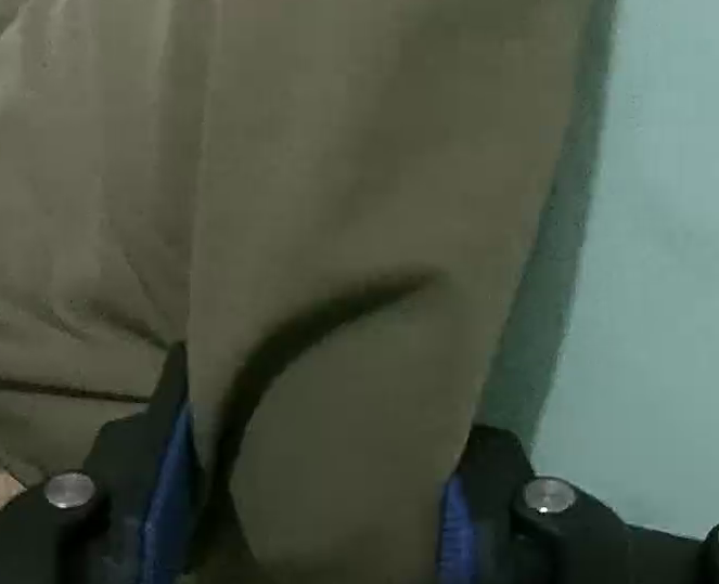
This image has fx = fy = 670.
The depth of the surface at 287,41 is 95 millimeters.
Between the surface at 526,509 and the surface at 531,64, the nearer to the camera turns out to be the surface at 526,509.
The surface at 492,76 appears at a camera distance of 102 millimeters.
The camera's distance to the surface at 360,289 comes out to 94 millimeters.
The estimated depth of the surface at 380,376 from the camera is 95 millimeters.
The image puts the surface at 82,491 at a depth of 77 millimeters.
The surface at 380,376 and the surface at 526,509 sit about 29 millimeters from each other.
